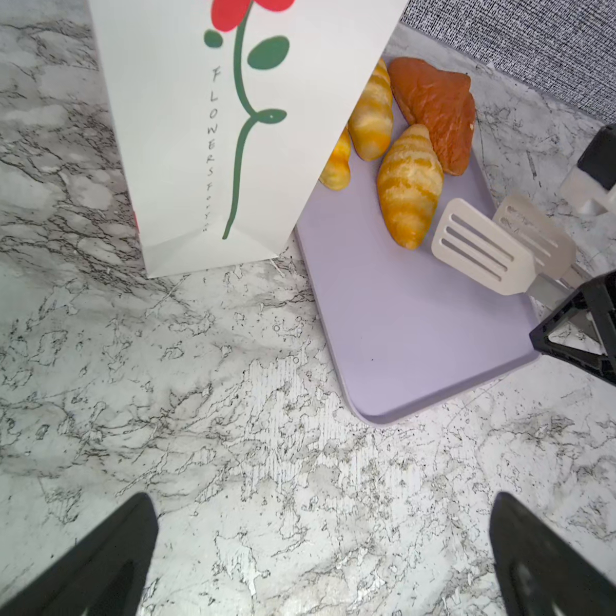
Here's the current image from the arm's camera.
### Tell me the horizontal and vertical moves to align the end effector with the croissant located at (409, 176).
0.09 metres right and 0.05 metres up

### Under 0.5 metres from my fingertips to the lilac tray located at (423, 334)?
Yes

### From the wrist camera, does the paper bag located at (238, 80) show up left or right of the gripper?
Left

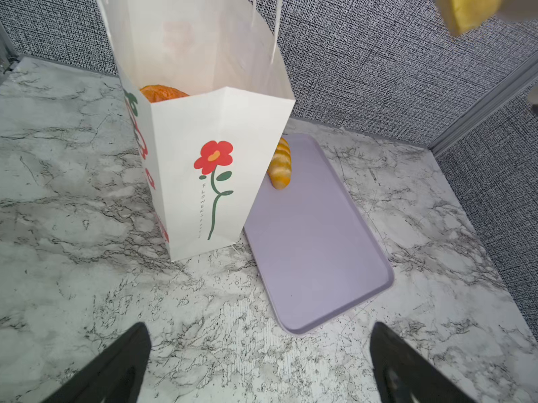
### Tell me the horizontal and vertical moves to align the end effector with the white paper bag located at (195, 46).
0.08 metres left and 0.13 metres up

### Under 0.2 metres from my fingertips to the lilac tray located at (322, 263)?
No

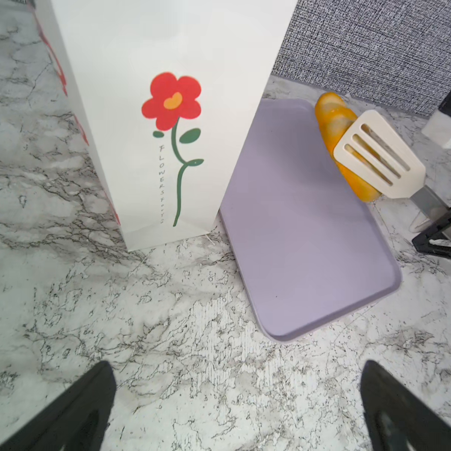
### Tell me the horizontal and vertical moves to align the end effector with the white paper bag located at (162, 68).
0.04 metres left and 0.10 metres up

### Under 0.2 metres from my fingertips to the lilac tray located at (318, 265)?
No

